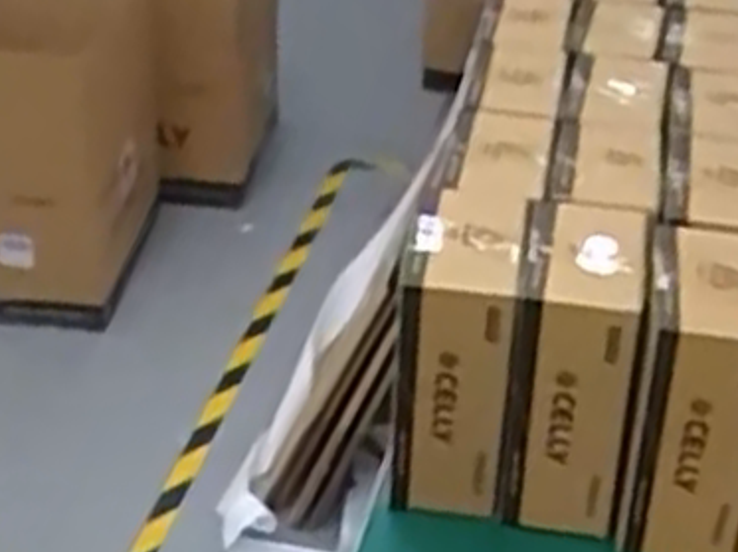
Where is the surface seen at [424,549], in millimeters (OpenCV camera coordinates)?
(44, 217, 1128)

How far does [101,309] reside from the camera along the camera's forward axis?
2.775 m

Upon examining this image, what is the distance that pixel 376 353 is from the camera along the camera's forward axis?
240.1cm

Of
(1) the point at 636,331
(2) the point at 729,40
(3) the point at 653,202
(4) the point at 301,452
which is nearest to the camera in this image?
(1) the point at 636,331

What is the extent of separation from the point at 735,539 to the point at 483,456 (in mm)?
196

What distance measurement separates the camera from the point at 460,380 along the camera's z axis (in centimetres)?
105.6

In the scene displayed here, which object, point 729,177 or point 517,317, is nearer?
point 517,317

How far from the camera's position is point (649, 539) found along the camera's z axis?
1071 millimetres

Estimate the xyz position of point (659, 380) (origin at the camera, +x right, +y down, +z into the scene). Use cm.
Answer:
(20.6, 7.4, 100.5)

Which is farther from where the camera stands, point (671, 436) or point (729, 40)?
point (729, 40)

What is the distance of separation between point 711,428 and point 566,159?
318 mm

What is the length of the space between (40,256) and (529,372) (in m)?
1.824

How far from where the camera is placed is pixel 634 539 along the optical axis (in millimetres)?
1076

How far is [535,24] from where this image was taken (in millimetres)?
1549

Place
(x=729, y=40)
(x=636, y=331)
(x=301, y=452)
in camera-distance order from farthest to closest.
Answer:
(x=301, y=452)
(x=729, y=40)
(x=636, y=331)

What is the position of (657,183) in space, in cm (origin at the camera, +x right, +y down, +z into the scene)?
(24.4, -7.8, 120.1)

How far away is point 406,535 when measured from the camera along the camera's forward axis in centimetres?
113.1

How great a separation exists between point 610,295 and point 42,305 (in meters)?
1.865

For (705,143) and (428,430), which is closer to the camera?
(428,430)

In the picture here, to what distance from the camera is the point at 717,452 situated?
100.6cm

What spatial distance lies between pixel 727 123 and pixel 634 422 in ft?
1.222

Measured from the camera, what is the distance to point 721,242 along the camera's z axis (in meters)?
1.089

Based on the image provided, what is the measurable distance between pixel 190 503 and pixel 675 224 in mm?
1504
